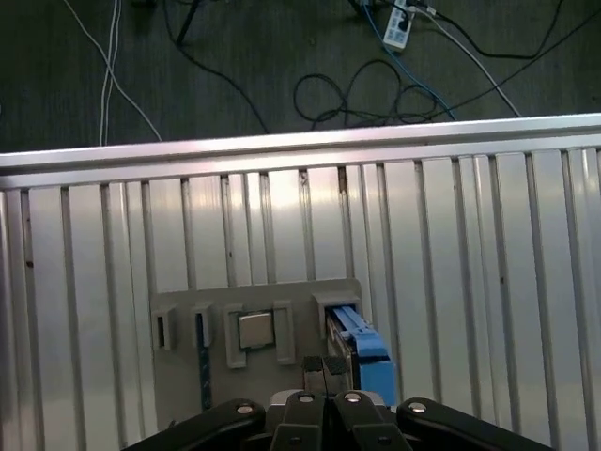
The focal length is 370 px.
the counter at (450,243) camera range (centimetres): 38.6
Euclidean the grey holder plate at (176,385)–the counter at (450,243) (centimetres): 31.0
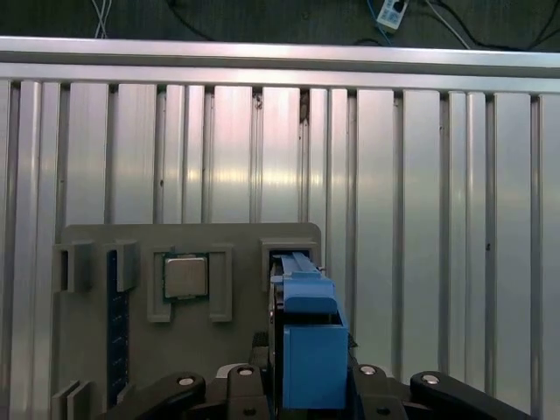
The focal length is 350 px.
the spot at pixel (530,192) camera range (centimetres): 29.8
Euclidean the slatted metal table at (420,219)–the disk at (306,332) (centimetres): 21.2
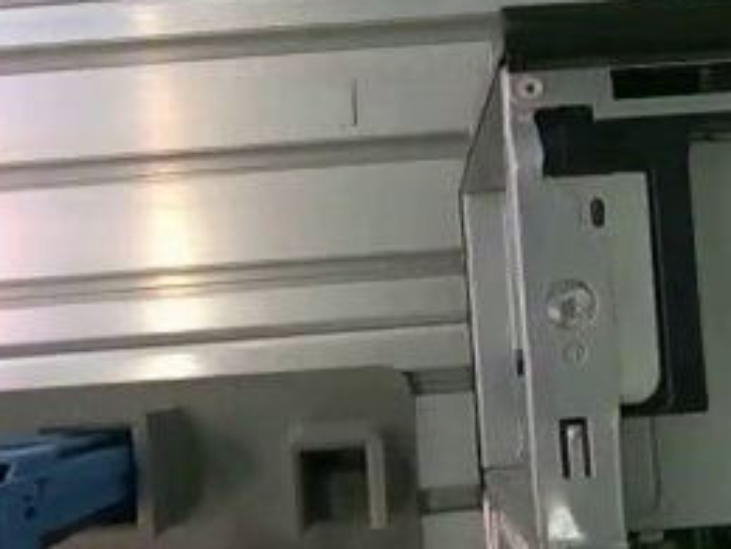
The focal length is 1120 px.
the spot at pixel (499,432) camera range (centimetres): 36.3
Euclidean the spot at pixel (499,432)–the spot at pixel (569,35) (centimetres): 18.1
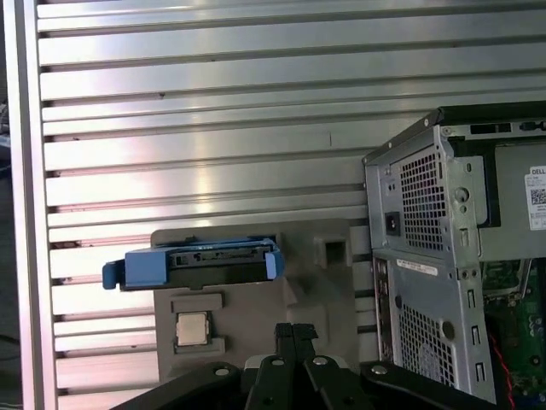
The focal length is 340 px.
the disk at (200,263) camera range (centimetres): 22.1
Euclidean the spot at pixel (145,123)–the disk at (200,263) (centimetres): 23.0
